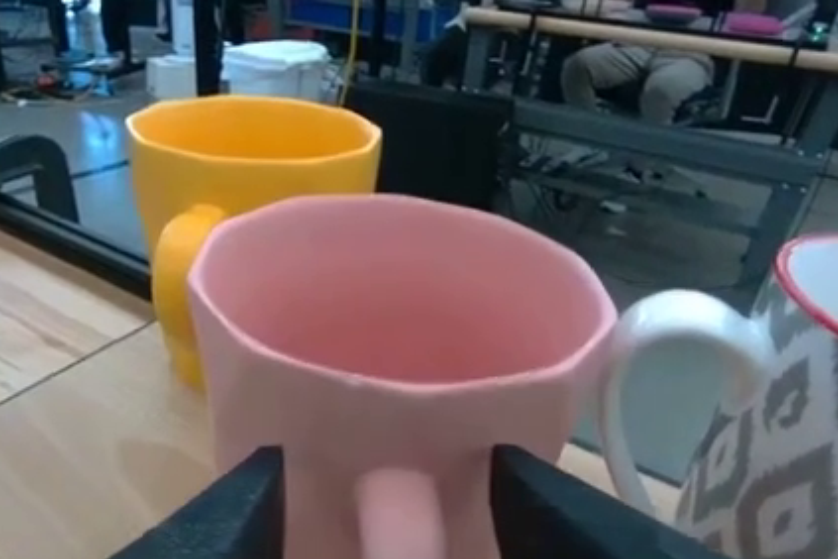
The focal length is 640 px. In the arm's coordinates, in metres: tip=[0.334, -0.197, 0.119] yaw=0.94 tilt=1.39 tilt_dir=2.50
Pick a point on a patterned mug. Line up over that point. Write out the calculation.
Patterned mug: at (829, 482)
Going straight down, the gripper lands at: (398, 467)
Error right in the picture ≈ 0.084 m
Error up in the picture ≈ 0.007 m (measured parallel to the ground, though from here the point appears below the landing spot)
Picture right, in the arm's axes = (cos(yaw), sin(yaw)) = (cos(0.94), sin(0.94)) = (0.590, 0.808)
Picture up, in the arm's axes = (-sin(yaw), cos(yaw)) = (-0.808, 0.590)
Move = error right · picture right + error up · picture up = 0.084 · (0.590, 0.808) + 0.007 · (-0.808, 0.590) = (0.044, 0.072) m
Goal = tip + move = (0.334, -0.197) + (0.044, 0.072) = (0.378, -0.125) m
Distance to move = √(0.044² + 0.072²) = 0.084 m
Lined up already (within 0.02 m)? 0.084 ≥ 0.02, so no
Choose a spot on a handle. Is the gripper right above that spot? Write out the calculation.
Handle: at (676, 314)
Going straight down, the gripper lands at: (398, 467)
Error right in the picture ≈ 0.063 m
Error up in the picture ≈ 0.040 m
Picture right, in the arm's axes = (cos(yaw), sin(yaw)) = (cos(0.94), sin(0.94)) = (0.590, 0.808)
Picture up, in the arm's axes = (-sin(yaw), cos(yaw)) = (-0.808, 0.590)
Move = error right · picture right + error up · picture up = 0.063 · (0.590, 0.808) + 0.040 · (-0.808, 0.590) = (0.005, 0.075) m
Goal = tip + move = (0.334, -0.197) + (0.005, 0.075) = (0.339, -0.122) m
Distance to move = √(0.005² + 0.075²) = 0.075 m
Lined up (within 0.02 m)? 0.075 ≥ 0.02, so no
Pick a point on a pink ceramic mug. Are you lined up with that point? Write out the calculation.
Pink ceramic mug: at (403, 322)
Going straight down, the gripper lands at: (398, 467)
Error right in the picture ≈ 0.009 m
Error up in the picture ≈ 0.078 m
Picture right, in the arm's axes = (cos(yaw), sin(yaw)) = (cos(0.94), sin(0.94)) = (0.590, 0.808)
Picture up, in the arm's axes = (-sin(yaw), cos(yaw)) = (-0.808, 0.590)
Move = error right · picture right + error up · picture up = 0.009 · (0.590, 0.808) + 0.078 · (-0.808, 0.590) = (-0.058, 0.053) m
Goal = tip + move = (0.334, -0.197) + (-0.058, 0.053) = (0.276, -0.144) m
Distance to move = √((-0.058)² + 0.053²) = 0.079 m
Lined up (within 0.02 m)? 0.079 ≥ 0.02, so no
